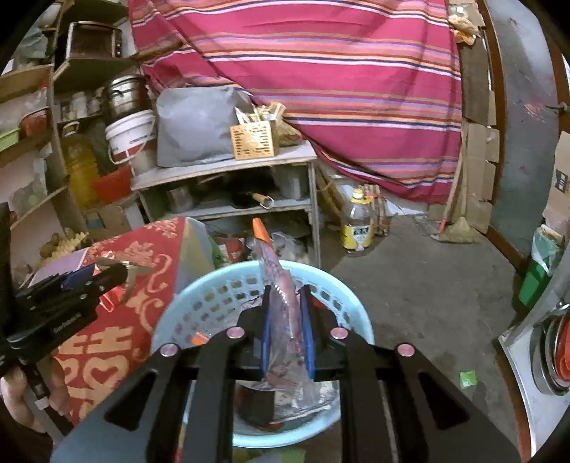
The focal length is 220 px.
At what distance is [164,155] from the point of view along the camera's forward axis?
905 millimetres

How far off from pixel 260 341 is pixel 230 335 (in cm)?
1.1

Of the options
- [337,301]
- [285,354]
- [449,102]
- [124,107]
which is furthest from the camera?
[449,102]

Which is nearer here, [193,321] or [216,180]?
[193,321]

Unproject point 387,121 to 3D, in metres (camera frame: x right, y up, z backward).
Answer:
(0.512, 0.569, -0.920)

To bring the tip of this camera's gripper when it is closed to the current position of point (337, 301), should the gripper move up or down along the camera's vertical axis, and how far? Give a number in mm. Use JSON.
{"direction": "down", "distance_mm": 51}

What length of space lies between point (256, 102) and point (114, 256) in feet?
2.90

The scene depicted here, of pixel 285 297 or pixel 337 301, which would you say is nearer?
pixel 285 297

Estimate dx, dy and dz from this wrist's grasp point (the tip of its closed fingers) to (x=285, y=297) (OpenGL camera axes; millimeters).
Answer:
(-1, 5, 24)

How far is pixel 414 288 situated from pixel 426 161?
72.8cm

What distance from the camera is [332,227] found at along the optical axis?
3.940 ft

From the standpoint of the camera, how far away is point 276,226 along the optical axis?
1.06 metres

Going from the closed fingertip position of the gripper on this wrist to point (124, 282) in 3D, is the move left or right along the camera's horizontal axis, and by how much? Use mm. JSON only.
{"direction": "left", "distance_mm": 155}

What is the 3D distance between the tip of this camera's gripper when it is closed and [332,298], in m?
0.16

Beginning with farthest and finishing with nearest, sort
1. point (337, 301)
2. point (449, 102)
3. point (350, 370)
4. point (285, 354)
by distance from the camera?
point (449, 102)
point (337, 301)
point (285, 354)
point (350, 370)

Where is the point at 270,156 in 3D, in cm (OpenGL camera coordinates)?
(-5.5, 26.5, -72.0)

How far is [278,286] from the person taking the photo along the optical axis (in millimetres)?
110

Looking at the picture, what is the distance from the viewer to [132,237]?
47.8 cm

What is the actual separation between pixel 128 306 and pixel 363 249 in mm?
1058

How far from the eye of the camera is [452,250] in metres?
0.99

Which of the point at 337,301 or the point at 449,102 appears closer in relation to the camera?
the point at 337,301

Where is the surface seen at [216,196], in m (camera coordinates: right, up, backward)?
(-0.338, 0.182, -1.011)

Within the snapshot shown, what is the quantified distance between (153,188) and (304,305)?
99.9 cm

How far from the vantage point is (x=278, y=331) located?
98 mm

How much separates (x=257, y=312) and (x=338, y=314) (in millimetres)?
207

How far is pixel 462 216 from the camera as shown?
41.71 inches

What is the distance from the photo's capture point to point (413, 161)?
1.03m
